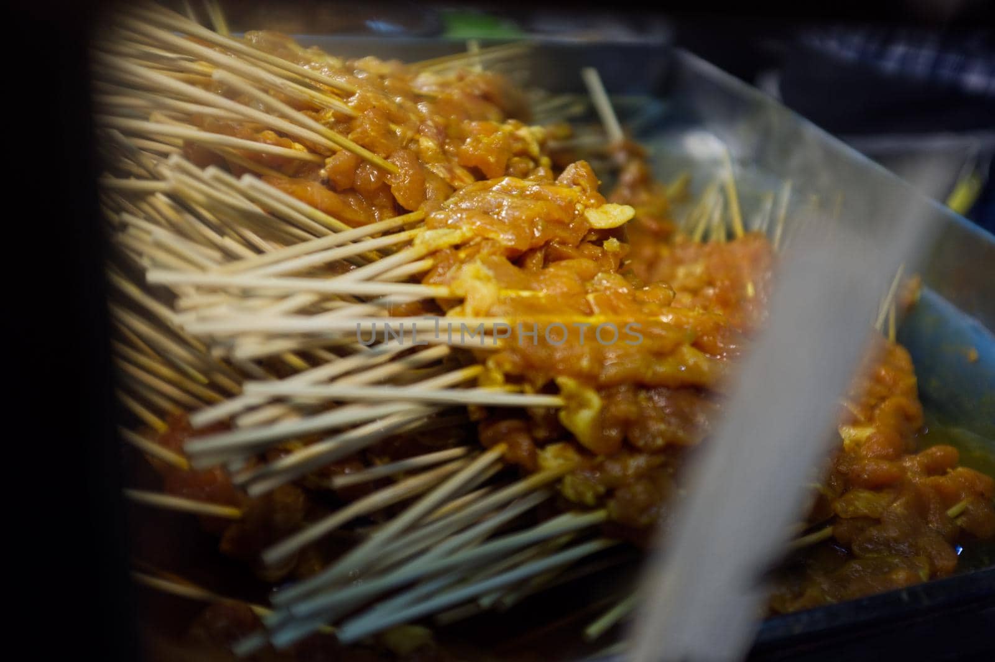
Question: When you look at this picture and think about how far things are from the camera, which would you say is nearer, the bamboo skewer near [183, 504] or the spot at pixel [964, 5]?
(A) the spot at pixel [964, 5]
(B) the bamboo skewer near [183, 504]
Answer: A

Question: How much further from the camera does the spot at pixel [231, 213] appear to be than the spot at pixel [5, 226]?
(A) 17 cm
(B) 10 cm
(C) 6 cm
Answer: A

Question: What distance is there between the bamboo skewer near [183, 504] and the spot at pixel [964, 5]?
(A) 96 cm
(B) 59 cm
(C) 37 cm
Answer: C

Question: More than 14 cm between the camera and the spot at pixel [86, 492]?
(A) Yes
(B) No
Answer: A

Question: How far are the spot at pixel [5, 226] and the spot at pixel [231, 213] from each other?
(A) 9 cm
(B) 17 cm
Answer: B

